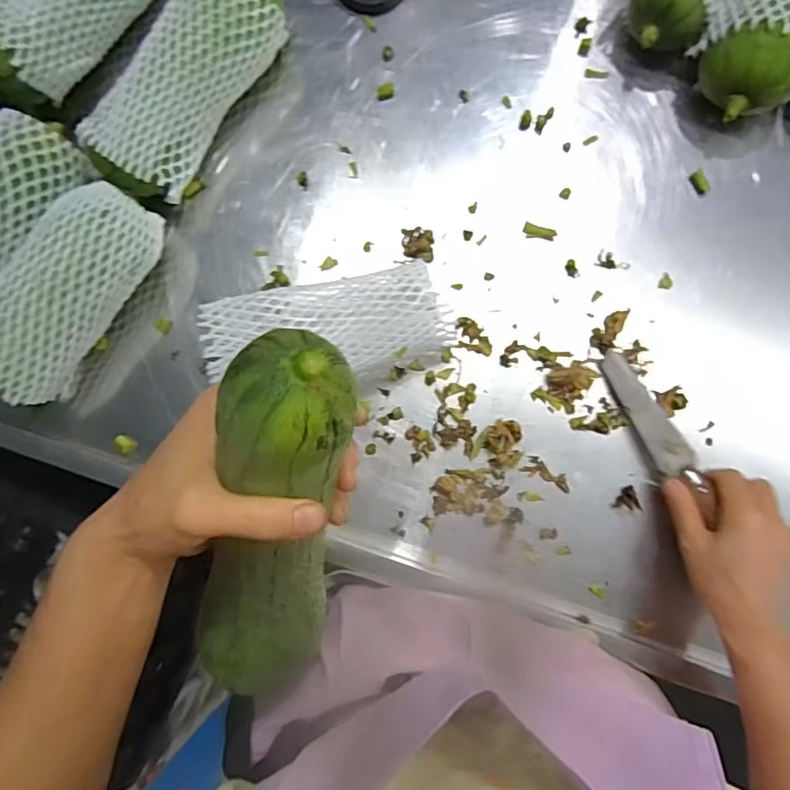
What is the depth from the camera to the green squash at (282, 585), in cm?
27.9
